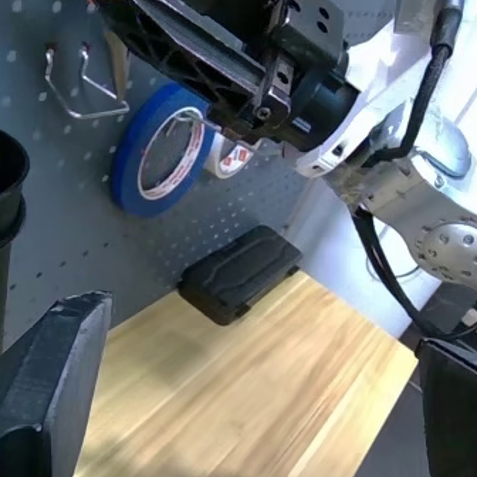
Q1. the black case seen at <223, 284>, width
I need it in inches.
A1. about 3.1 inches

